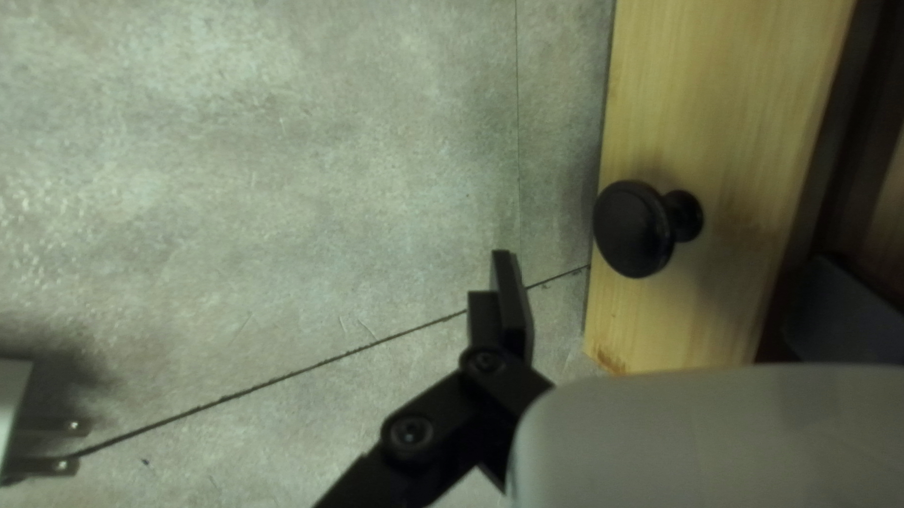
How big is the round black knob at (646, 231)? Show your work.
Physical span ≈ 3.1 cm
Edges: (592, 221), (689, 240)
Span in the image = √((689 - 592)² + (240 - 221)²) = 99 px
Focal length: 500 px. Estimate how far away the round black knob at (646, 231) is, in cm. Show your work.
Depth = focal length · physical span / span in the image = 500 · 3.1 / 99 = 15.7 cm
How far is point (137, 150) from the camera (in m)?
0.127
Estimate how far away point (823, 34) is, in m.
0.120
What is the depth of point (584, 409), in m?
0.076
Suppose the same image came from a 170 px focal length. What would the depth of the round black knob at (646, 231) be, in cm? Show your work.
Depth = focal length · physical span / span in the image = 170 · 3.1 / 99 = 5.3 cm
